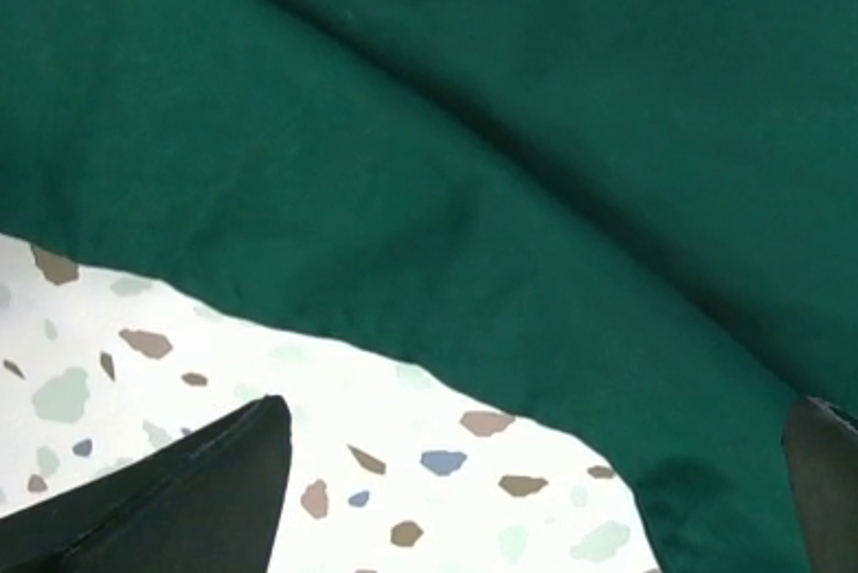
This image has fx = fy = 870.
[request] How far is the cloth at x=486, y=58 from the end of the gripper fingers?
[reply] 15.0 cm
